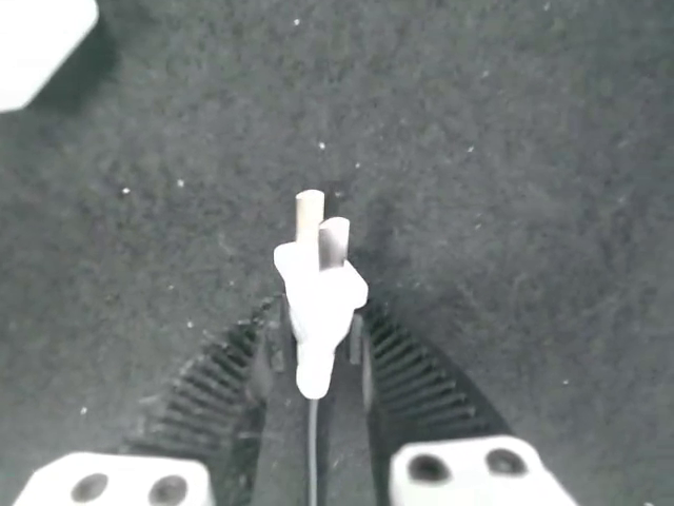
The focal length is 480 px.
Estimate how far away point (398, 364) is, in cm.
10.0
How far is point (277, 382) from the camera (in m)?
0.126
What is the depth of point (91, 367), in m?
0.125
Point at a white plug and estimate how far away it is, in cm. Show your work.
Location: (326, 289)
Opposite edges: (287, 299), (366, 284)
Apparent size = sqrt((366 - 287)**2 + (299 - 284)**2) = 80 px
Physical size ~ 1.9 cm
Depth = focal length * physical size / apparent size = 480 * 1.9 / 80 = 11.4 cm
